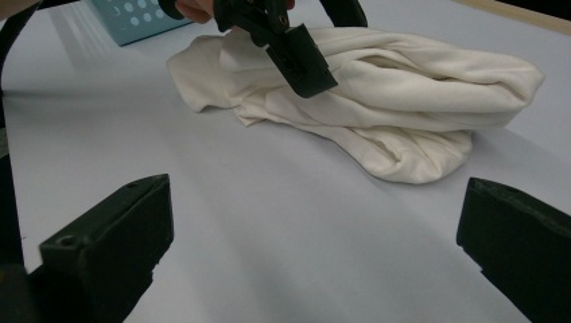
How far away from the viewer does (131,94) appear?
283mm

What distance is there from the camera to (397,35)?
0.574ft

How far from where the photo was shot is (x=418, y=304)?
144 mm

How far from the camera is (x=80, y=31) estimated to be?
38.5 cm

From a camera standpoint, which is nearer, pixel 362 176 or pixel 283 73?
pixel 283 73

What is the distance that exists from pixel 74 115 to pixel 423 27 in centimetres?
37.6

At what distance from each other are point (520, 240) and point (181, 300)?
0.494 ft

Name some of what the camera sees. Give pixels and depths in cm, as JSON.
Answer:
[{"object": "cloth", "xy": [406, 88], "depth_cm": 17.2}]

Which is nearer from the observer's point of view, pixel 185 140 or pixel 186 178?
pixel 186 178

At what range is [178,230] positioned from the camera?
0.596 feet

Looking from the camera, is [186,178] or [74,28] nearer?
[186,178]

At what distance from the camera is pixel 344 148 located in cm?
21.4

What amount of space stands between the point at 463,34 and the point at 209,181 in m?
0.315

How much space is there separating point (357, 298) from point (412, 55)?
14.0 cm

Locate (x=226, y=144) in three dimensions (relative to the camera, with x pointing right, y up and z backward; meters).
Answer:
(-0.045, 0.013, -0.229)

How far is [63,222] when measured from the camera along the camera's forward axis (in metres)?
0.191

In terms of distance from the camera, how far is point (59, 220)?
0.193 meters

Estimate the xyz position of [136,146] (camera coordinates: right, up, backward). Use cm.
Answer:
(-12.0, 1.2, -23.5)
